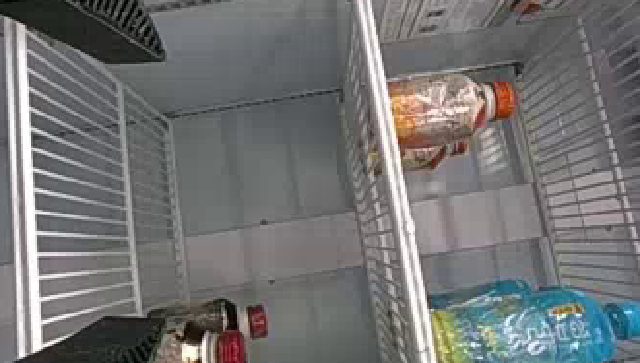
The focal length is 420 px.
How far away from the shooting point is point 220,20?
1.398 ft

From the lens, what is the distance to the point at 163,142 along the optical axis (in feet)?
2.167

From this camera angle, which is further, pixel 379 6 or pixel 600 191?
pixel 600 191

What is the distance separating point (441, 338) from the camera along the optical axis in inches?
13.66

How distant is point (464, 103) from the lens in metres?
0.379

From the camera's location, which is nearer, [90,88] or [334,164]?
[90,88]

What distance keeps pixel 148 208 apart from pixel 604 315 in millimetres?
591

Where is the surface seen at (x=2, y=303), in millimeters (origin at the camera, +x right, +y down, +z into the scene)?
(-493, 190, 646)

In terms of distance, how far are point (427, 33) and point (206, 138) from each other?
1.218 ft

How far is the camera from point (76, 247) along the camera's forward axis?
0.624 metres

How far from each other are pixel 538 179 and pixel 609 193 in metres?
0.101

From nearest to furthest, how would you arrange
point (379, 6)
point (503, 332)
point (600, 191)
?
point (503, 332) → point (379, 6) → point (600, 191)

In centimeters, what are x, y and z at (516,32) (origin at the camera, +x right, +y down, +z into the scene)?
(25.7, -19.5, 55.0)

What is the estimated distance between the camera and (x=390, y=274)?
46.9cm

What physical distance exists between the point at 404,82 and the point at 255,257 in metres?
0.373

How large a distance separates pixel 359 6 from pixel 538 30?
0.335m

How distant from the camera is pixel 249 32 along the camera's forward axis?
0.457 m

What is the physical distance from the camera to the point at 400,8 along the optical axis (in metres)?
0.459

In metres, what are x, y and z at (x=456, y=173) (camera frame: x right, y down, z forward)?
(0.221, -0.012, 0.681)

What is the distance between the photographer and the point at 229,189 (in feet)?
2.221

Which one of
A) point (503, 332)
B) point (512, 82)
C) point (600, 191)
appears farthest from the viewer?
point (512, 82)

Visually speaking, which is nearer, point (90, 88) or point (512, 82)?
point (90, 88)

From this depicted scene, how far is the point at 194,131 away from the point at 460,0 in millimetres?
433
